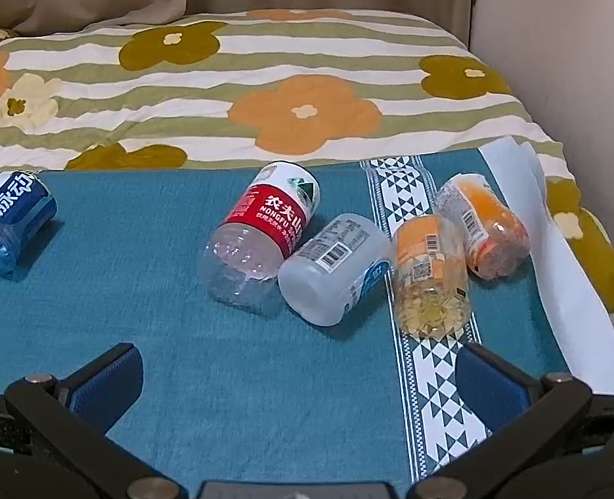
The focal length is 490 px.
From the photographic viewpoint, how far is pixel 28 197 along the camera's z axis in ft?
1.27

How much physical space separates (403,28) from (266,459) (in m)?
1.19

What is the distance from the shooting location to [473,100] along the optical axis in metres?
0.90

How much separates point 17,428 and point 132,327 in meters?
0.30

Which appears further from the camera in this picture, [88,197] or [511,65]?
[511,65]

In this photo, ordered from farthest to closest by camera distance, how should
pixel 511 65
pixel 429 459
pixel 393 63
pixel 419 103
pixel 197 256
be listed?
1. pixel 511 65
2. pixel 393 63
3. pixel 419 103
4. pixel 197 256
5. pixel 429 459

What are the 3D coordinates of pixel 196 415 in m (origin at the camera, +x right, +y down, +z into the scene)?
(-0.075, 0.114, 0.315)

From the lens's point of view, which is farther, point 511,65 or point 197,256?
point 511,65

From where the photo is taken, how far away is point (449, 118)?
2.829 feet

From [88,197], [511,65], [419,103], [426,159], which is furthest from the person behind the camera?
[511,65]

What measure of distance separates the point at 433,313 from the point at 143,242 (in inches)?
10.09

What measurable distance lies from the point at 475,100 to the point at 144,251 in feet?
2.42

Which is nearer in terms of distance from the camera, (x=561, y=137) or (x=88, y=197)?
(x=88, y=197)

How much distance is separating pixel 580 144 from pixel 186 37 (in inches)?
36.75

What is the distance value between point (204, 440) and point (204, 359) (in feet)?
0.21

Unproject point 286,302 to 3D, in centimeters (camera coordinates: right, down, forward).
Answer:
(-1.6, 4.1, 38.2)

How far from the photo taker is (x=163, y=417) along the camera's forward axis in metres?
0.31

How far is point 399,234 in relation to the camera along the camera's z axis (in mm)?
375

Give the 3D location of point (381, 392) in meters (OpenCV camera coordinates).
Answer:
(0.052, 0.100, 0.330)

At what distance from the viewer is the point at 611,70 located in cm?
76.9

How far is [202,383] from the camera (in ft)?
1.09

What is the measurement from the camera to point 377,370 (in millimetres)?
341

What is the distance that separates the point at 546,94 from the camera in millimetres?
1010
